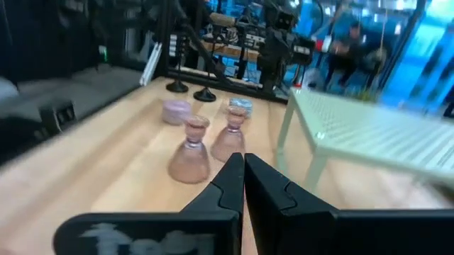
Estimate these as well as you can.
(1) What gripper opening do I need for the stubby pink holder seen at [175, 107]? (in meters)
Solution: 0.058 meters
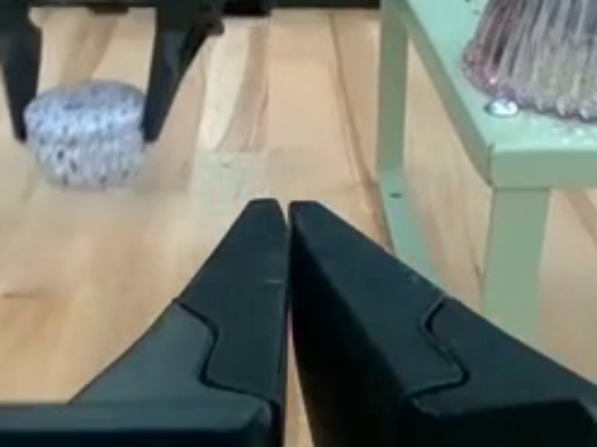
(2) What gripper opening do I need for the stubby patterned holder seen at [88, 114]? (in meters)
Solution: 0.054 meters
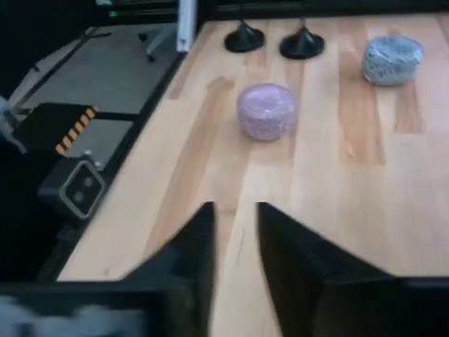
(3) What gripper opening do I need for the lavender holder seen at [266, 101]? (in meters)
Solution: 0.061 meters
